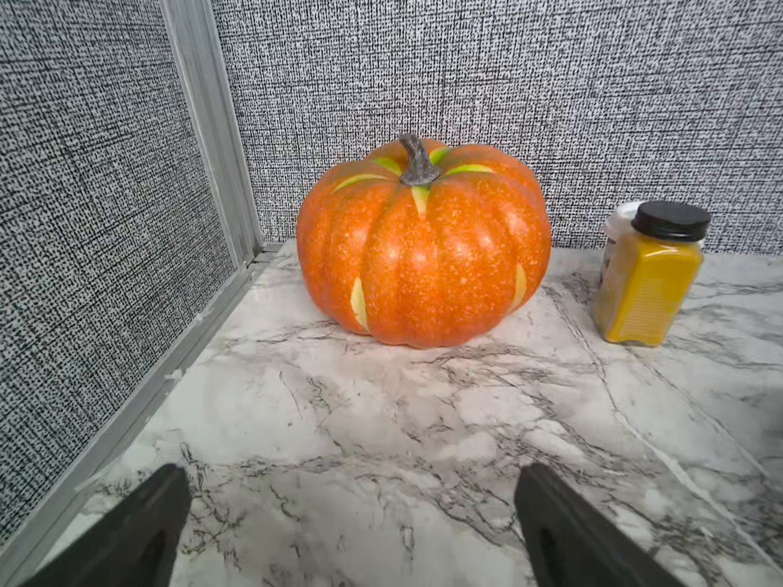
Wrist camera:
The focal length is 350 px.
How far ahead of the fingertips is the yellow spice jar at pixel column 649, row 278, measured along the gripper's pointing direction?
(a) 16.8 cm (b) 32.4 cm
a
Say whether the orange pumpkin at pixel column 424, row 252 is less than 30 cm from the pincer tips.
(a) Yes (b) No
a
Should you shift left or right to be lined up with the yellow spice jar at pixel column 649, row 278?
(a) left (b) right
b
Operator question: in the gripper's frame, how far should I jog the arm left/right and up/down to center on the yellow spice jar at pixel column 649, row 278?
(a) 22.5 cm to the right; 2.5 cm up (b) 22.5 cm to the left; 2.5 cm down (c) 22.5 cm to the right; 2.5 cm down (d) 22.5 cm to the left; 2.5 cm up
c
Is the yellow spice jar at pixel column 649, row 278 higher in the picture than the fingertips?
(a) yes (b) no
a
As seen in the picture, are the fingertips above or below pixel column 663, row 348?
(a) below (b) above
a
